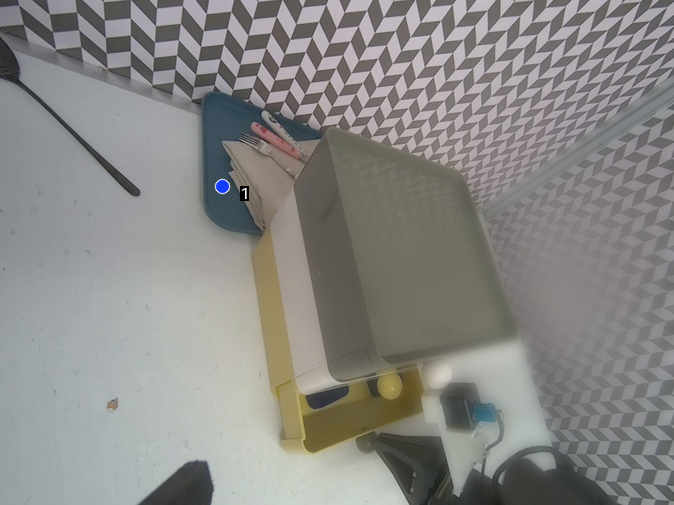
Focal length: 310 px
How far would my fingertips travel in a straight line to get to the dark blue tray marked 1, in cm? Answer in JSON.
{"estimate_cm": 42.1}
